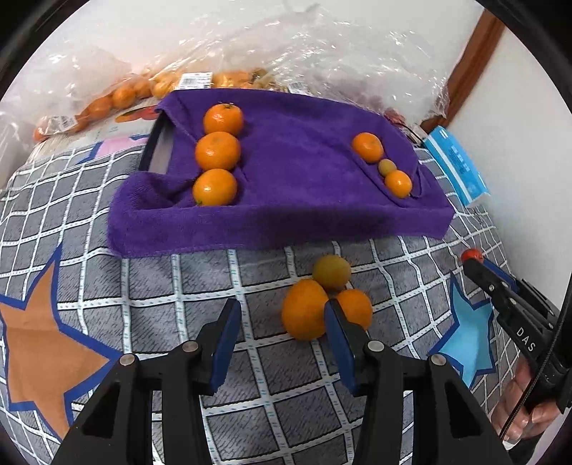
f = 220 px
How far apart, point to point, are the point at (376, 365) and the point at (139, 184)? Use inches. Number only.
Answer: 6.7
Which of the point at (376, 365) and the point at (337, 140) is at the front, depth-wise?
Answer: point at (376, 365)
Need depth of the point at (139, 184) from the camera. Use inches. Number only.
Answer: 4.9
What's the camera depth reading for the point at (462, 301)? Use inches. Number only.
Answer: 7.5
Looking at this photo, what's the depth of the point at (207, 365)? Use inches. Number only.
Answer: 2.7
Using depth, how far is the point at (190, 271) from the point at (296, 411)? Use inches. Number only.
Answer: 4.7
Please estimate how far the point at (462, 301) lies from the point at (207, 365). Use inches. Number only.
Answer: 10.7
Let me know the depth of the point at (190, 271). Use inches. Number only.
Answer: 5.7
